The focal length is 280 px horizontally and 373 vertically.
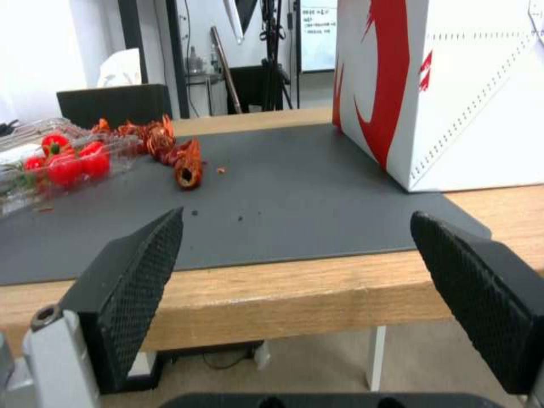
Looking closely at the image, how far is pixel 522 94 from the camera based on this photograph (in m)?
0.210

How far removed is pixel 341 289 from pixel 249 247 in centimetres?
6.9

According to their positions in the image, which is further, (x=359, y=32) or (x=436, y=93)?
(x=359, y=32)

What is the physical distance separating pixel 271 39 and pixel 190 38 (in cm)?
98.7

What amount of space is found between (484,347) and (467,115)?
183 mm

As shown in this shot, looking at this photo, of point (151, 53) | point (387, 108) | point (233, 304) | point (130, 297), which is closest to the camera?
point (130, 297)

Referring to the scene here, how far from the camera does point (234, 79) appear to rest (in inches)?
108.43

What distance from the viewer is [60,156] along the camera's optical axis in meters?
0.307

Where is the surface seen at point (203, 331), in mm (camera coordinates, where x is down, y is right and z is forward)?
(52, -38, 150)

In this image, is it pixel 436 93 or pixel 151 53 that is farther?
pixel 151 53

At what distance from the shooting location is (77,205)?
28.5 centimetres

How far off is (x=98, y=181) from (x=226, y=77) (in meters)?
2.413

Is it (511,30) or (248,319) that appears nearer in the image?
(248,319)

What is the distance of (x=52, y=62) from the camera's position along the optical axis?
68.1cm

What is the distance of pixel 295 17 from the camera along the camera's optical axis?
2.375m

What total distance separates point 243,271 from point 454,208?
0.170 metres

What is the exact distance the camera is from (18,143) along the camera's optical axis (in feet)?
1.329

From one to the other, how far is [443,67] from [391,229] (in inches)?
4.01

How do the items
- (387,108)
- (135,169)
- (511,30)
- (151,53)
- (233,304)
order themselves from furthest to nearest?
(151,53) → (135,169) → (387,108) → (511,30) → (233,304)

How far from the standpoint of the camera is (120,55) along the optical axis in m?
0.688

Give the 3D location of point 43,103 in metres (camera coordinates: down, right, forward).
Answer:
(-0.199, -0.600, 0.711)

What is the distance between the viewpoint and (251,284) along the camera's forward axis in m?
0.159

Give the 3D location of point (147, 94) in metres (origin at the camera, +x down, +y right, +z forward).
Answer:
(-0.202, -0.309, 0.668)
